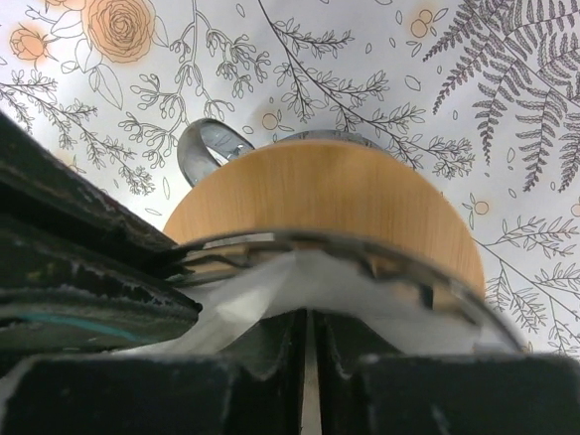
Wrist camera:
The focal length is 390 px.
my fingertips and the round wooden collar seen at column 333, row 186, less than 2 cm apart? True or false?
false
